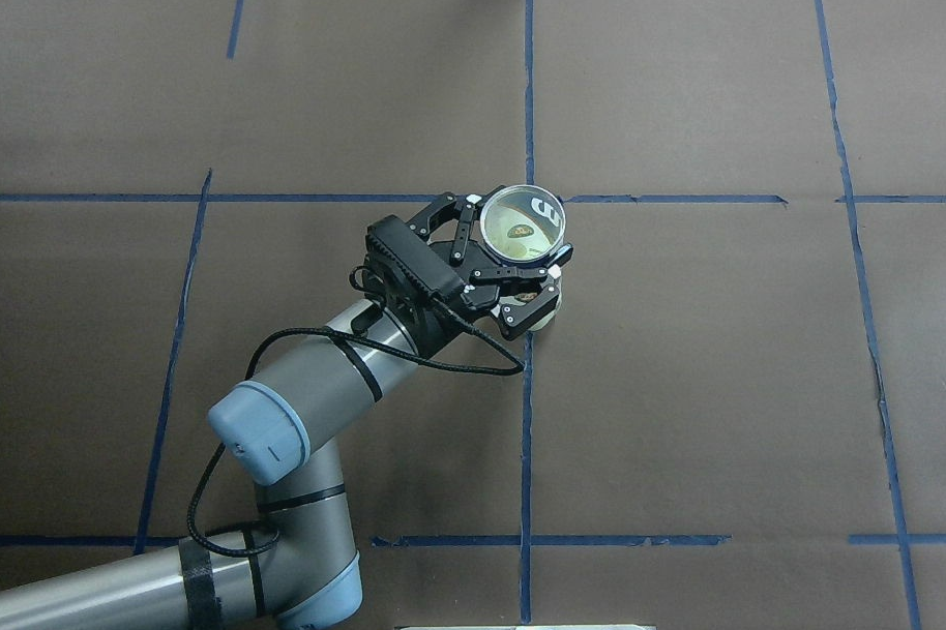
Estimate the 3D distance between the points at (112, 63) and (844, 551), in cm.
108.1
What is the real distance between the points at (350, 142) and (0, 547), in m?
0.579
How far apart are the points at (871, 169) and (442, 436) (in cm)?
62.5
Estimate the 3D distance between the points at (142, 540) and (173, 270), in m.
0.303
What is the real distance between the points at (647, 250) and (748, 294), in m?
0.130
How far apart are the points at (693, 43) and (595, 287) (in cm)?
38.1
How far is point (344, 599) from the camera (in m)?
0.613
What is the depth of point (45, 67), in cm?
95.9
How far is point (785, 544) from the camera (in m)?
0.756
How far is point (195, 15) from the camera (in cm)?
98.6
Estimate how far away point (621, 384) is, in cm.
81.8
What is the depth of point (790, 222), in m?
0.891
